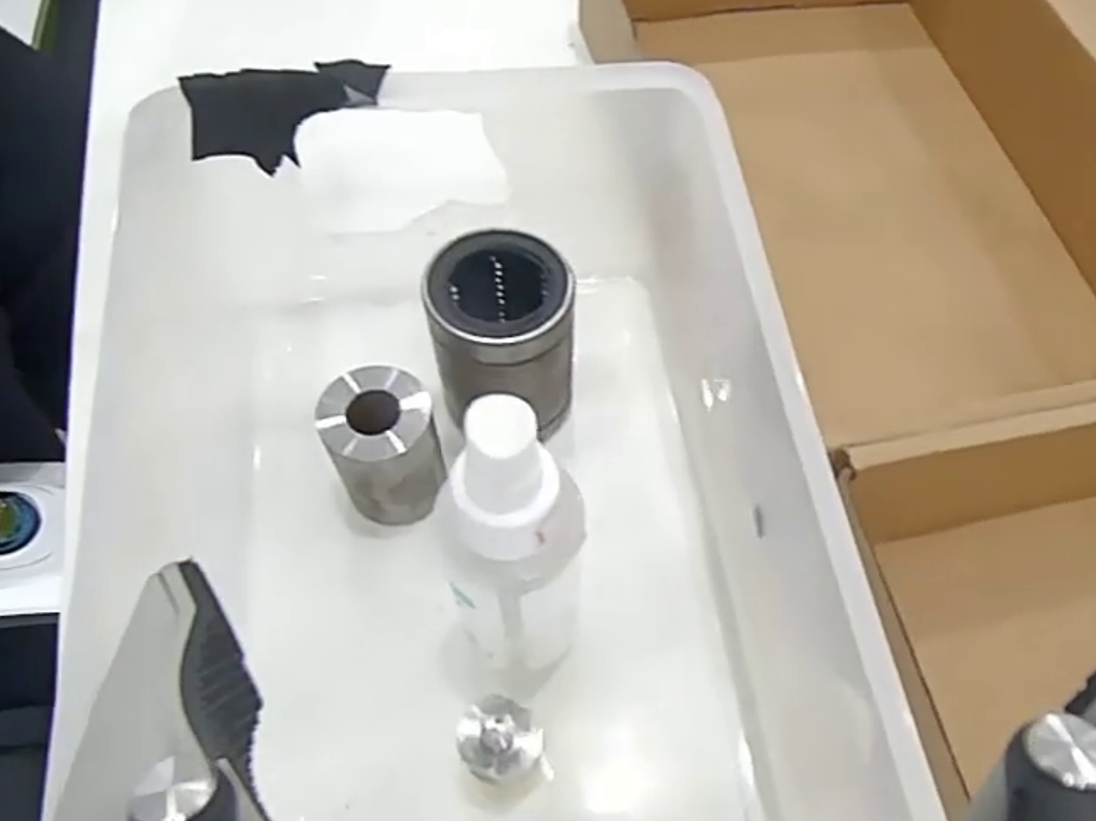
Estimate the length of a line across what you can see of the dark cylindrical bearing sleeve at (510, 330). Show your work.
Actual size ≈ 4.6 cm
Opposite edges: (429, 329), (571, 332)
Apparent size = √((571 - 429)² + (332 - 329)²) = 142 px
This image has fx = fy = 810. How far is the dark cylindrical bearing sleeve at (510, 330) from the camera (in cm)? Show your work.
Depth = focal length × actual size / apparent size = 810 × 4.6 / 142 = 26.2 cm
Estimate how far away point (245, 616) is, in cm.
28.5
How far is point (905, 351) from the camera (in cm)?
36.2
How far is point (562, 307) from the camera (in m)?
0.27
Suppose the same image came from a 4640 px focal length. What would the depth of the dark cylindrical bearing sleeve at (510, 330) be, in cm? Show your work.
Depth = focal length × actual size / apparent size = 4640 × 4.6 / 142 = 150.3 cm
